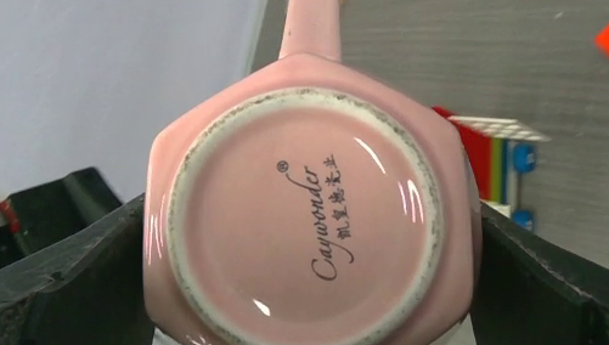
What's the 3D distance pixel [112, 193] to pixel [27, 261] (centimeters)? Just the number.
27.1

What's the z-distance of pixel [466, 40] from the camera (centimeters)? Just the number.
57.1

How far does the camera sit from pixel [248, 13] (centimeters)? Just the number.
90.2

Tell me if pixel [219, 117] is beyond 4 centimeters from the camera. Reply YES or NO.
YES.

